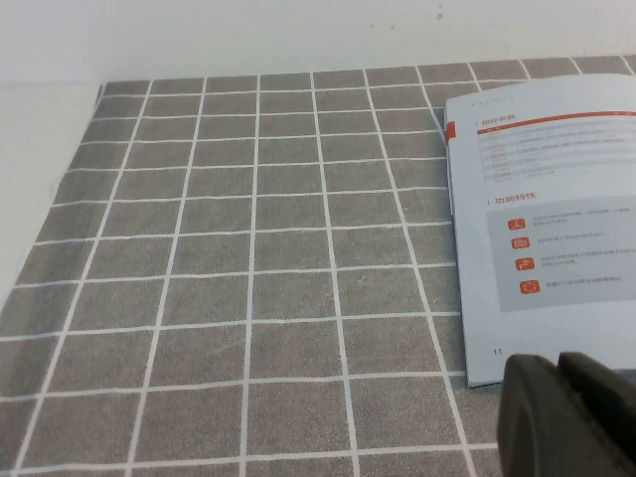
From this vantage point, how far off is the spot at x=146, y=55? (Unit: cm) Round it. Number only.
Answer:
54
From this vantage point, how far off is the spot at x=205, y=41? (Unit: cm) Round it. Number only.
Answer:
54
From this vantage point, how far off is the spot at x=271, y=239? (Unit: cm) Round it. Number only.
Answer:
38
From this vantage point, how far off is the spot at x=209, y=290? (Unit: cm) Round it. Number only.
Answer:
35
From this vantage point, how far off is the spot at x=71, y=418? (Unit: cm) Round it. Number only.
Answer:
29
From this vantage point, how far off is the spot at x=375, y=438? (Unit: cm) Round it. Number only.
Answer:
28
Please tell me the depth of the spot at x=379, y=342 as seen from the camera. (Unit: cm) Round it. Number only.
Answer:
32
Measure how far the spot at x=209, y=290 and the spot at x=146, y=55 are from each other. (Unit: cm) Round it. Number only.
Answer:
29
